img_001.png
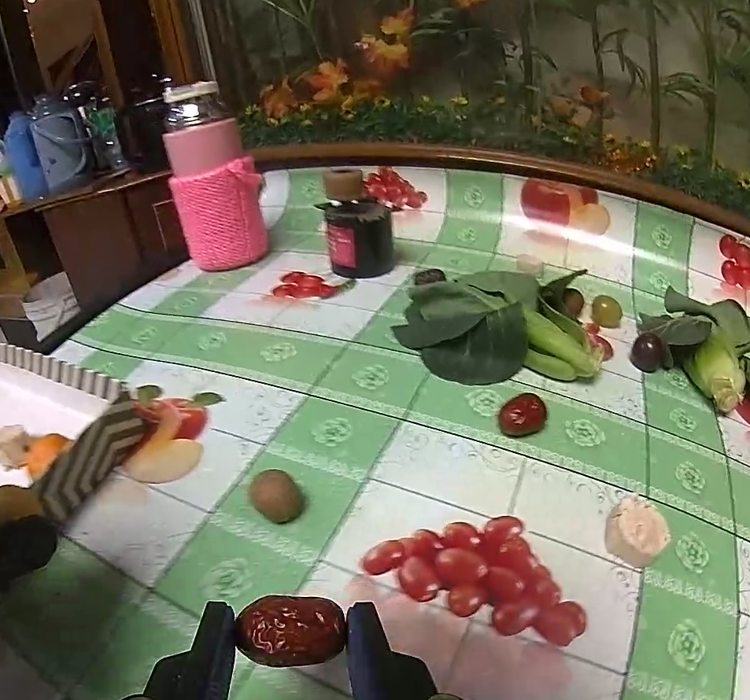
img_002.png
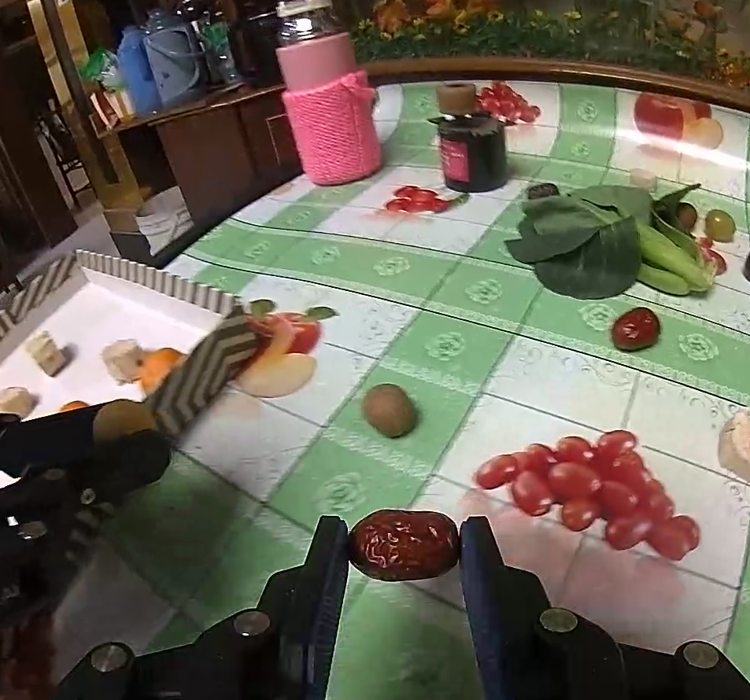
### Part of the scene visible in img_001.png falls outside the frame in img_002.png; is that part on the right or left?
Right.

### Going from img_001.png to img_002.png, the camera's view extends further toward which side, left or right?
Left.

